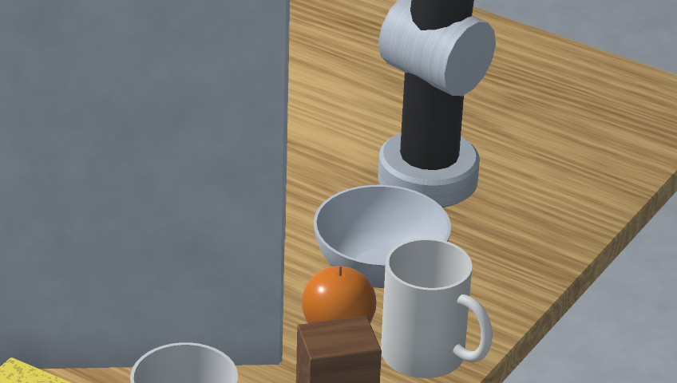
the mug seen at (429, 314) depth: 180 cm
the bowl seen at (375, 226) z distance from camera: 200 cm
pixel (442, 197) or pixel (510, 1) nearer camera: pixel (442, 197)
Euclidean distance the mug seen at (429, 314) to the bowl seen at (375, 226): 22 cm
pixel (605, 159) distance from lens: 214 cm
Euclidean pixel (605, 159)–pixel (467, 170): 17 cm
